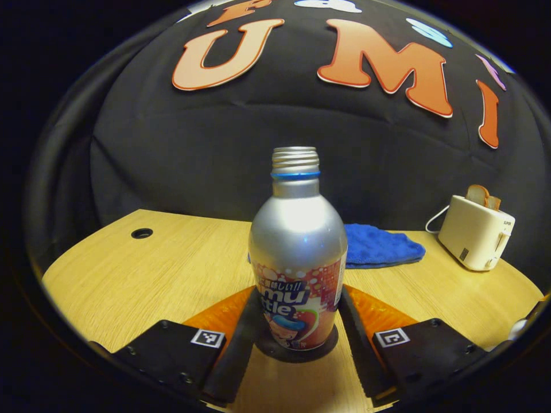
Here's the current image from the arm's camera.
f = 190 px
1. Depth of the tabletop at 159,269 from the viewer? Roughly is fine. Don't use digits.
twenty-three centimetres
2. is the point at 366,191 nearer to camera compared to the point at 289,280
no
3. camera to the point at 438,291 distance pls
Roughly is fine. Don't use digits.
nineteen centimetres
